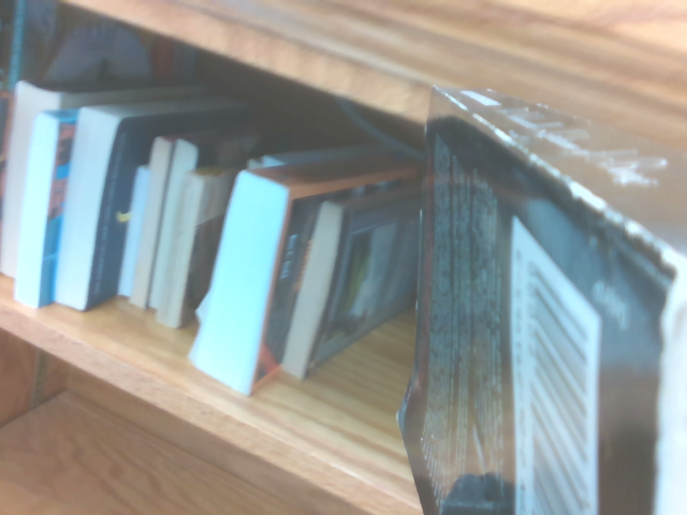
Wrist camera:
Estimate the camera's range to the leaning books @ (267, 278). [mm] Leave out the unit.
392
Need depth of the spot at (287, 99) from the camera. [mm] Leave out the unit.
665
Using depth, how far is the leaning books @ (267, 278) from the spot at (239, 119) (mm)? Leave out the unit.
248
The spot at (638, 18): more than 100 mm from the lens or not? Reply YES or NO.
YES
what depth is the spot at (48, 131) at
[mm] Leave out the unit.
443
